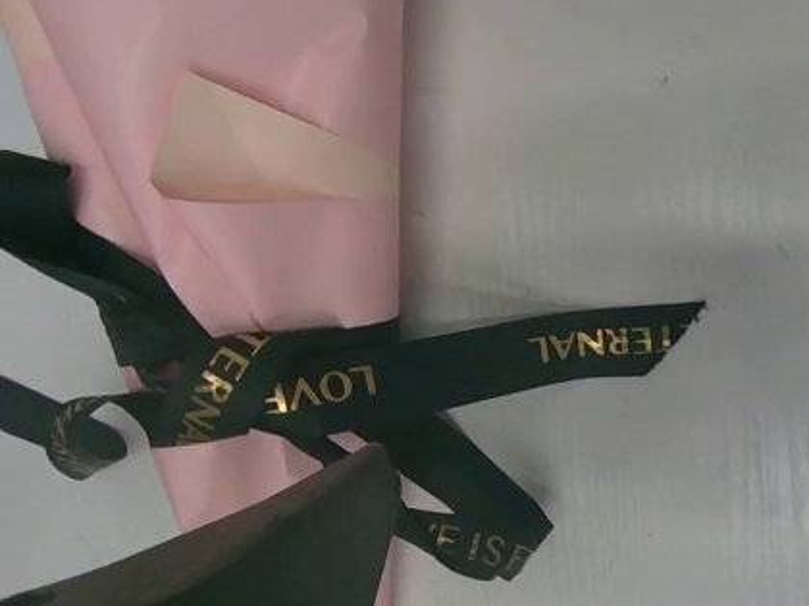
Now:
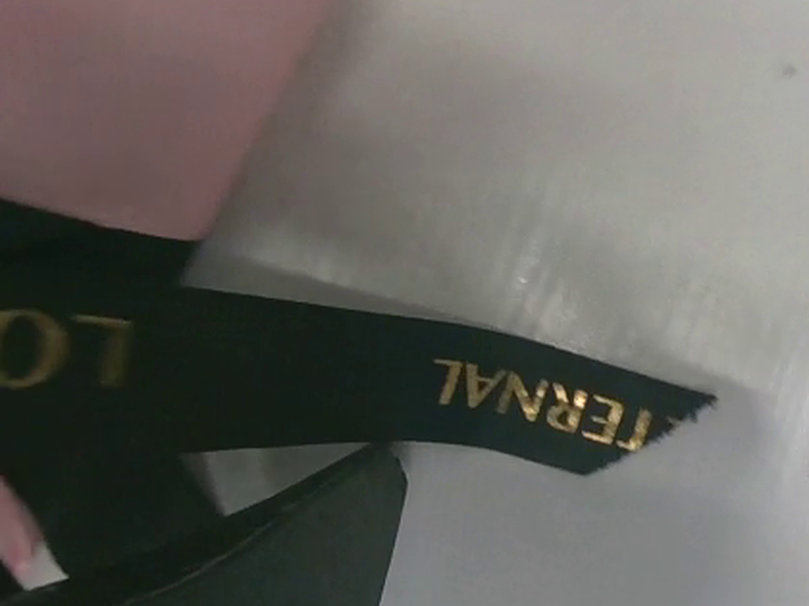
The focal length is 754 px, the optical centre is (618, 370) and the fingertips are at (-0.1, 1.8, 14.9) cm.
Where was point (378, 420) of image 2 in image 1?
[516, 379]
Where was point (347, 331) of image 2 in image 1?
[479, 339]
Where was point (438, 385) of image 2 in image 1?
[538, 353]
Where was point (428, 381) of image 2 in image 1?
[532, 352]
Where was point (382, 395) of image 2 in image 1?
[512, 366]
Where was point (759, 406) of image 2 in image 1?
[738, 293]
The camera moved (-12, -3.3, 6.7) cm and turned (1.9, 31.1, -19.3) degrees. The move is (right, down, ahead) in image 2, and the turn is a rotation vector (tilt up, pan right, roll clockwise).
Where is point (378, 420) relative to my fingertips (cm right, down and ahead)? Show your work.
In image 1: (516, 379)
Lens distortion: small
Without the rotation = (516, 379) rotated by (-1.9, -31.1, 19.3) degrees = (21, 284)
Disparity in x = 21 - 378 = -357 px
Pixels from centre = 21 - 618 = -597 px
Depth = (focal length * move right - pixels from centre * move ahead) / disparity = (754 * (-12) - (-597) * 6.7) / (-357) = (-9048 - (-3999.9)) / (-357) = -5048.1 / (-357) = 14.1 cm
Right of the camera = (x - centre x) * depth / focal length = (378 - 618) * 14.1 / 754 = -4.5 cm
Down from the camera = (y - centre y) * depth / focal length = (420 - 370) * 14.1 / 754 = 0.9 cm
From the fingertips = (right, down, depth) - fingertips = (-4.5, 0.9, 14.1) - (-0.1, 1.8, 14.9) = (-4.4, -0.9, -0.8) cm
If I closed now, would that point be between the fingertips? maybe
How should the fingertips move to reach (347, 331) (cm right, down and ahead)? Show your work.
In image 1: (479, 339)
Lens distortion: small
Without the rotation = (479, 339) rotated by (-1.9, -31.1, 19.3) degrees = (-16, 217)
Disparity in x = -16 - 347 = -363 px
Pixels from centre = -16 - 618 = -634 px
Depth = (focal length * move right - pixels from centre * move ahead) / disparity = (754 * (-12) - (-634) * 6.7) / (-363) = (-9048 - (-4247.8)) / (-363) = -4800.2 / (-363) = 13.2 cm
Right of the camera = (x - centre x) * depth / focal length = (347 - 618) * 13.2 / 754 = -4.7 cm
Down from the camera = (y - centre y) * depth / focal length = (331 - 370) * 13.2 / 754 = -0.7 cm
From the fingertips = (right, down, depth) - fingertips = (-4.7, -0.7, 13.2) - (-0.1, 1.8, 14.9) = (-4.6, -2.5, -1.7) cm
If I closed now, would that point be between the fingertips? no
